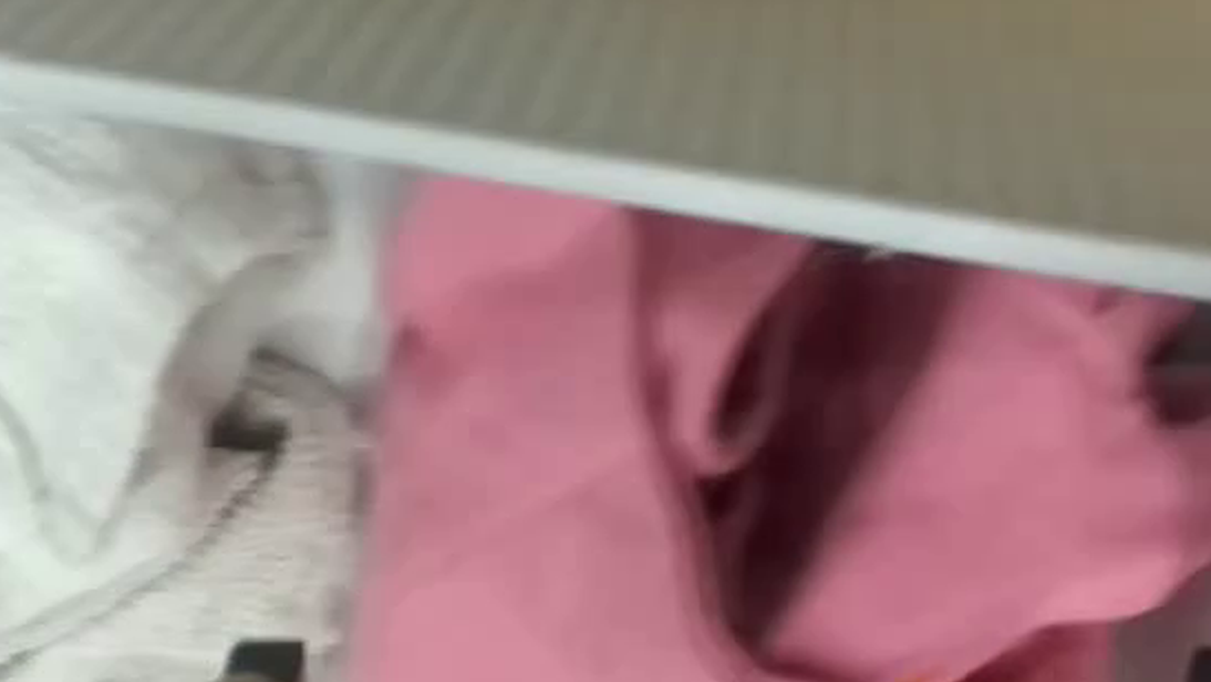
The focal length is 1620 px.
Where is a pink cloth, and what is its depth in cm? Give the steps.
Position in the image: (802, 479)
Endpoints: (371, 551), (1104, 676)
Size in pixels = sqrt((1104 - 371)^2 + (676 - 551)^2) = 744 px
Actual size ≈ 13.6 cm
Distance = focal length * actual size / size in pixels = 1620 * 13.6 / 744 = 29.6 cm
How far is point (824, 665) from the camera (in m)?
0.272
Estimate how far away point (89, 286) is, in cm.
31.7
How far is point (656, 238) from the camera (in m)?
0.256
